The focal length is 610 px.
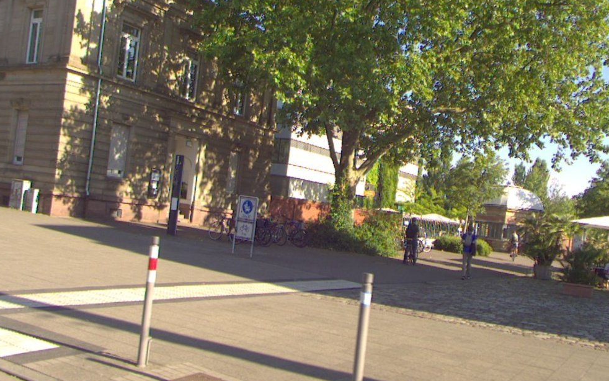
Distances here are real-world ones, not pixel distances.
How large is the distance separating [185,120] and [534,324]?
2012cm

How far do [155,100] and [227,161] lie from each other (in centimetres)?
539

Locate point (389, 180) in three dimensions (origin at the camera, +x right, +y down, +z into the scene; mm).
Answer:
(10745, -1148, 77060)

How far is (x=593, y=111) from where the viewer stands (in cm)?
2662

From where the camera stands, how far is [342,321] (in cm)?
888

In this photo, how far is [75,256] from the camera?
12989 millimetres

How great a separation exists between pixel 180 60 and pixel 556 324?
69.1 ft

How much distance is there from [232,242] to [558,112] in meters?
14.3

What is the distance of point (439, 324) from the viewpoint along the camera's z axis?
9.55 meters

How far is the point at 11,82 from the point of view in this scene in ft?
81.2

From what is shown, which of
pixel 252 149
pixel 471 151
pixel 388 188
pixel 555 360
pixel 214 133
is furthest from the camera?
pixel 388 188

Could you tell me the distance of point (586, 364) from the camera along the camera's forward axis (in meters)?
7.58

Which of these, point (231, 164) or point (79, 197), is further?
point (231, 164)

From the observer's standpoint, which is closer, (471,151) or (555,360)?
(555,360)

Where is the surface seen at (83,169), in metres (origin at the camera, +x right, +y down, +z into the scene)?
(-8.47, -0.74, 23.65)

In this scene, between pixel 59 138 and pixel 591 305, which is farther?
pixel 59 138

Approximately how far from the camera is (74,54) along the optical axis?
23.1 meters

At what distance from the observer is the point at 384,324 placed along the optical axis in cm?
899

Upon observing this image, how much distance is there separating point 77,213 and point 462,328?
18000mm

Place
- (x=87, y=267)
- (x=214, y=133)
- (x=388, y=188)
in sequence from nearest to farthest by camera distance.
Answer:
(x=87, y=267) < (x=214, y=133) < (x=388, y=188)

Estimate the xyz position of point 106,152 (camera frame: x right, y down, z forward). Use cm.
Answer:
(-781, -143, 2444)

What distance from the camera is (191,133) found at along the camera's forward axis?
92.4ft

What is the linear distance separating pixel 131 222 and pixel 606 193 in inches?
1335
